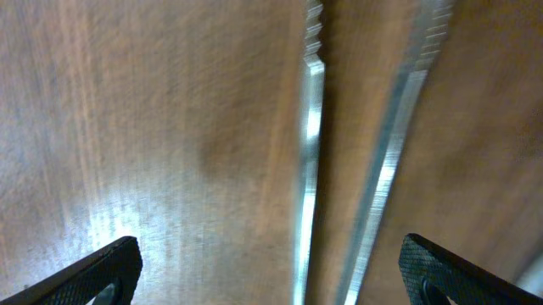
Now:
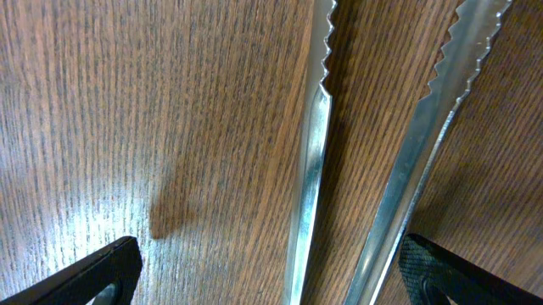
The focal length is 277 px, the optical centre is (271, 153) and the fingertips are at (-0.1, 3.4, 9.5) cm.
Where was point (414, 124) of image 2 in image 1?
[392, 88]
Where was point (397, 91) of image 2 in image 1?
[377, 60]
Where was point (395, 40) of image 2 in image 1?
[372, 17]
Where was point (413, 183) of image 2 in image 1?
[396, 140]
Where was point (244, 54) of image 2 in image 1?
[245, 38]
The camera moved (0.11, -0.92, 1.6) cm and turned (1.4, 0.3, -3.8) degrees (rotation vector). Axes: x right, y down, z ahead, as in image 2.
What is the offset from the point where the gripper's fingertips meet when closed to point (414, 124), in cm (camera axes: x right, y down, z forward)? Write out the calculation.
In image 1: (392, 88)
Lens distortion: small
With the camera's turn undone = (392, 88) rotated by (-1.4, -0.3, 3.8) degrees = (393, 103)
Shift in x = 393 − 414 = -21 px
Pixels from centre = 393 − 271 = 122 px
Depth = (focal length × move right − pixels from centre × move ahead) ÷ shift = (277 × 0.11 − 122 × 1.6) ÷ (-21) = (30.47 − 195.2) ÷ (-21) = -164.73 ÷ (-21) = 7.8 cm
Right of the camera = (x − centre x) × depth ÷ focal length = (414 − 271) × 7.8 ÷ 277 = 4.0 cm
Down from the camera = (y − centre y) × depth ÷ focal length = (124 − 153) × 7.8 ÷ 277 = -0.8 cm
Offset = (right, down, depth) − fingertips = (4.0, -0.8, 7.8) − (-0.1, 3.4, 9.5) = (4.1, -4.2, -1.7) cm
Between the fingers? no
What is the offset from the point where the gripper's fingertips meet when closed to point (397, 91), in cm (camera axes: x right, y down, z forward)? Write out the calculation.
In image 1: (377, 60)
Lens distortion: small
With the camera's turn undone = (377, 60) rotated by (-1.4, -0.3, 3.8) degrees = (380, 75)
Shift in x = 380 − 397 = -17 px
Pixels from centre = 380 − 271 = 109 px
Depth = (focal length × move right − pixels from centre × move ahead) ÷ shift = (277 × 0.11 − 109 × 1.6) ÷ (-17) = (30.47 − 174.4) ÷ (-17) = -143.93 ÷ (-17) = 8.5 cm
Right of the camera = (x − centre x) × depth ÷ focal length = (397 − 271) × 8.5 ÷ 277 = 3.9 cm
Down from the camera = (y − centre y) × depth ÷ focal length = (91 − 153) × 8.5 ÷ 277 = -1.9 cm
Offset = (right, down, depth) − fingertips = (3.9, -1.9, 8.5) − (-0.1, 3.4, 9.5) = (4.0, -5.3, -1.0) cm
Between the fingers? no
